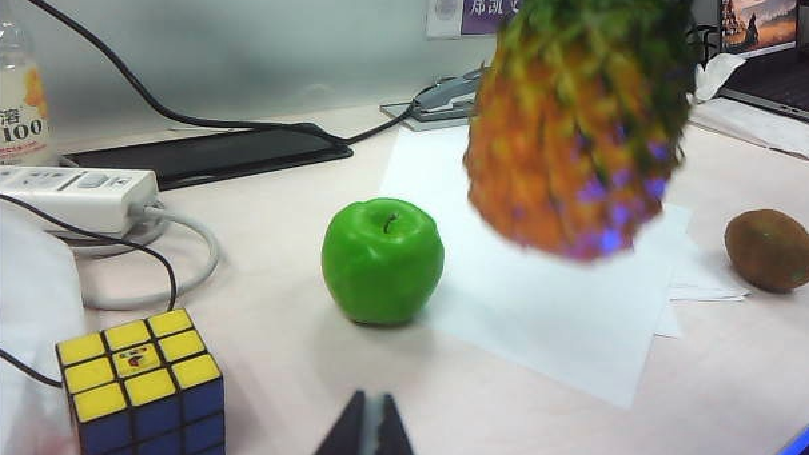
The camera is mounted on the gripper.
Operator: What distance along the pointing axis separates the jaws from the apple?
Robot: 0.227 m.
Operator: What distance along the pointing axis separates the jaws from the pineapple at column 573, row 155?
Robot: 0.163 m.
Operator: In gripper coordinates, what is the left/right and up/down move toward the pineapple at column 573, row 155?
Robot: 0.068 m to the right, then 0.044 m down.
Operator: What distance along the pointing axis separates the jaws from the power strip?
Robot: 0.297 m.
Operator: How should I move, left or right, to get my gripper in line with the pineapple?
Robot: Right.
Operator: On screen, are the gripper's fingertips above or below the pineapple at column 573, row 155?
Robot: Below.
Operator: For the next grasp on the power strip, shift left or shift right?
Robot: Left.
